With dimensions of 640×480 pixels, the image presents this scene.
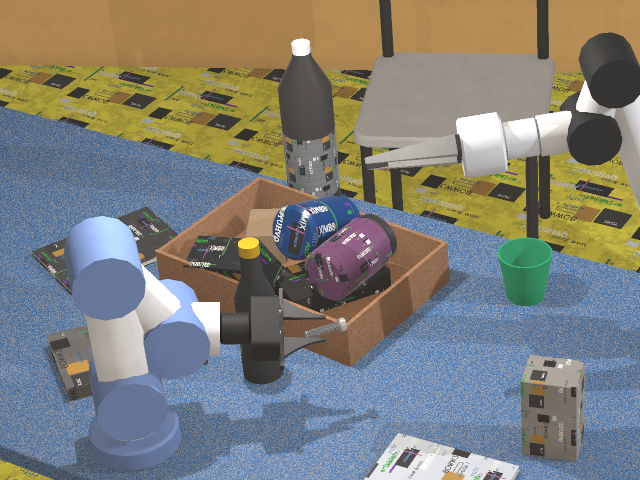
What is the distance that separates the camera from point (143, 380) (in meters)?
2.50

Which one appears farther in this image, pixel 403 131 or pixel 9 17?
pixel 9 17

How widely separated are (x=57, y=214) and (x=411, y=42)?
237.4cm

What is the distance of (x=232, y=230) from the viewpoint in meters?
3.02

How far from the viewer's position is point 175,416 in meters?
2.60

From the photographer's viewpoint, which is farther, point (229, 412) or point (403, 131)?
point (403, 131)

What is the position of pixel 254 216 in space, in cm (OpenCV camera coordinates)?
(-10.7, -3.8, 297.7)

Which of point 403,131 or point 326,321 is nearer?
point 326,321

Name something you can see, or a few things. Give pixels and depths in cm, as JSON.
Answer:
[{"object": "bolt", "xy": [335, 325], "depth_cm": 256.7}, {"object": "bottle", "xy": [308, 125], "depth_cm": 295.8}]

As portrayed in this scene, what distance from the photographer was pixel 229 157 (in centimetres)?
505.1

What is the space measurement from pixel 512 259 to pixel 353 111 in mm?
2421

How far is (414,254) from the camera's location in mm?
2891

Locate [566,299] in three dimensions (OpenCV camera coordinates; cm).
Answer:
(38.0, 9.2, 281.7)

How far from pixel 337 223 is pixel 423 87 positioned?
156.0cm

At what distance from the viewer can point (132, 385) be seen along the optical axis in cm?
248.5

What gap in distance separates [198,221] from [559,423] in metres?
0.76

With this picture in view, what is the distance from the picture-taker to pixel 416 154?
2.44m

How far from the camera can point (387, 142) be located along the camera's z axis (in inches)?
164.21
